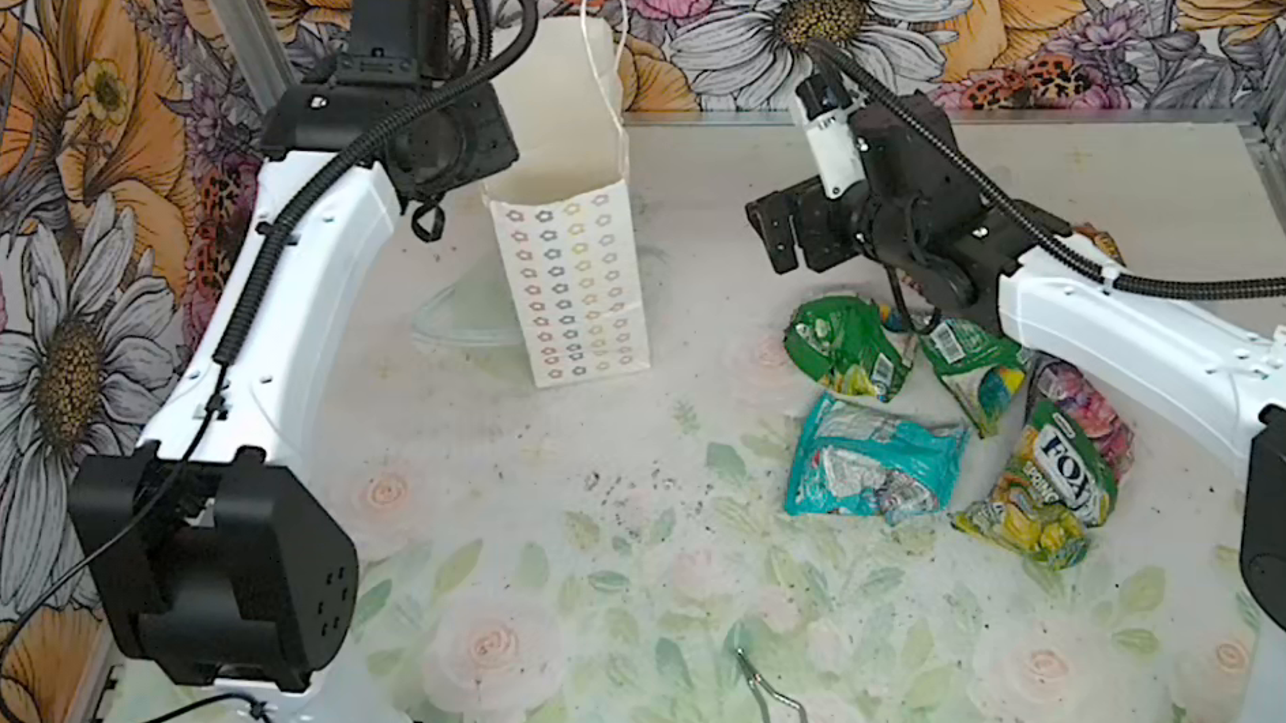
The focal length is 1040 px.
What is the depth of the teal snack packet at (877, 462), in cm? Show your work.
True size ≈ 9.7 cm
Edges: (864, 516), (890, 409)
Size in the image = √((890 − 864)² + (516 − 409)²) = 110 px
Depth = focal length × true size ÷ size in the image = 1040 × 9.7 ÷ 110 = 91.7 cm
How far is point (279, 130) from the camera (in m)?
0.57
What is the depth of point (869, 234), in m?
0.76
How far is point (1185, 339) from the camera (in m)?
0.55
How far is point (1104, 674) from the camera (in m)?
0.84
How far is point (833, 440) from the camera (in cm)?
92.3
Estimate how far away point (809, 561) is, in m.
0.90
